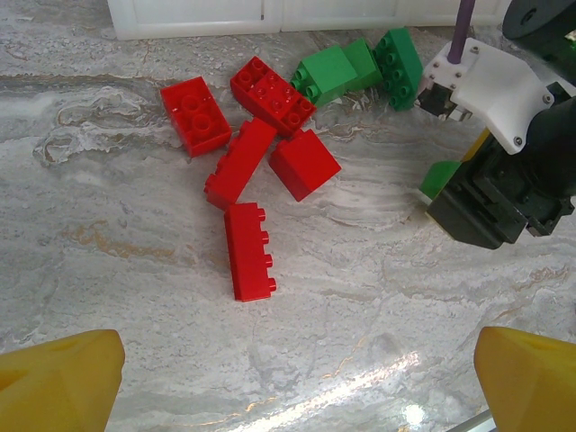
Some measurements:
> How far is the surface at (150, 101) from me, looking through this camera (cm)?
26.3
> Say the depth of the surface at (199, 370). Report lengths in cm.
23.5
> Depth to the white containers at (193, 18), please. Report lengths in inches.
9.9
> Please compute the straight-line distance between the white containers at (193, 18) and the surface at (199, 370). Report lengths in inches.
9.7
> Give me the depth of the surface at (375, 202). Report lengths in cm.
30.0
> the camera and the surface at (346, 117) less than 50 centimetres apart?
Yep.
